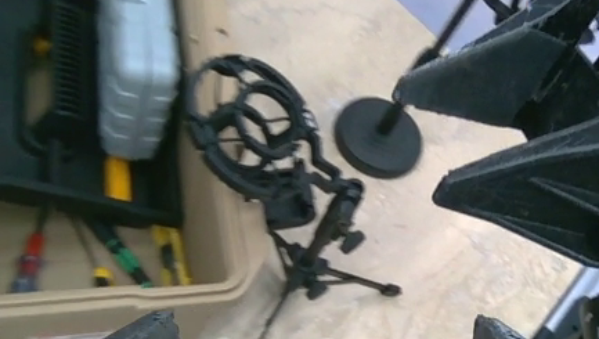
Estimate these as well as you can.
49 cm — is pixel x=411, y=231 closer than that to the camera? No
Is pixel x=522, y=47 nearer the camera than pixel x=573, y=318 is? Yes
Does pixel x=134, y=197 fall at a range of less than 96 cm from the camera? Yes
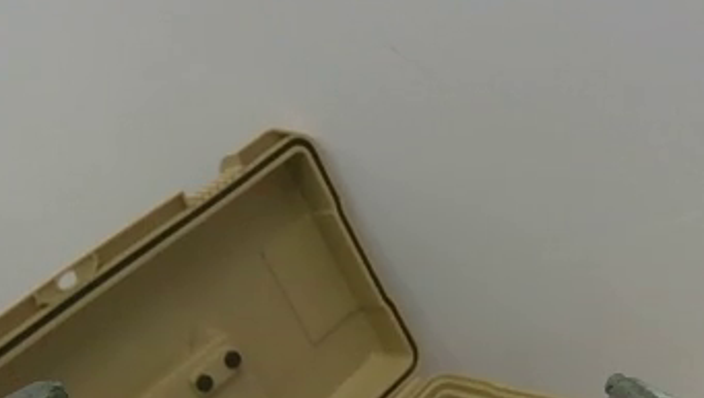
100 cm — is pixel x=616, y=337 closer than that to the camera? Yes
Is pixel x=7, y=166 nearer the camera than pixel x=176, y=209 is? No
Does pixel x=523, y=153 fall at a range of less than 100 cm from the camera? Yes
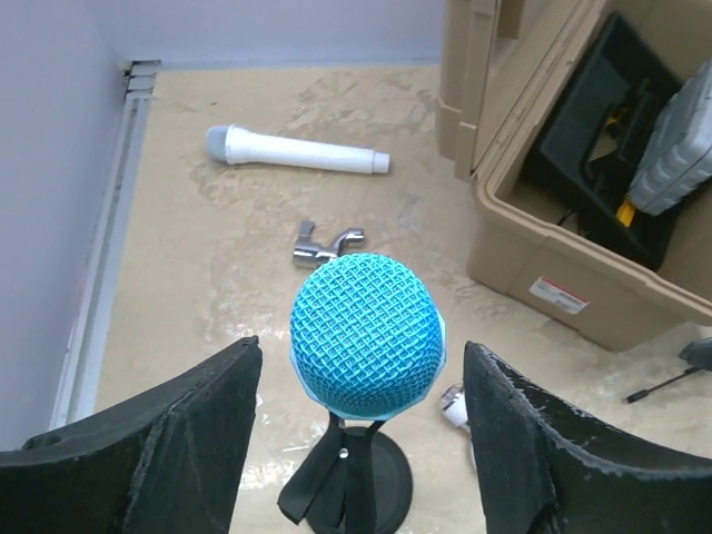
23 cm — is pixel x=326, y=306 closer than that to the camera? Yes
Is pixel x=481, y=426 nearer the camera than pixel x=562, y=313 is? Yes
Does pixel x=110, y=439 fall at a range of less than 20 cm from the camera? Yes
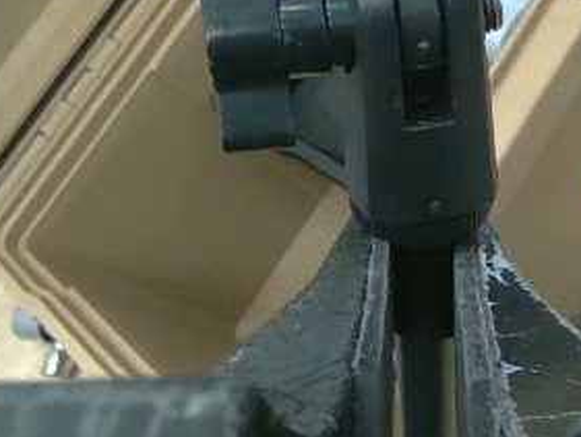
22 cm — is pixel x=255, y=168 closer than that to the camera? No
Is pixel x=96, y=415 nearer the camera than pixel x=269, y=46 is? Yes
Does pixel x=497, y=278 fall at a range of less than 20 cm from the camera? Yes
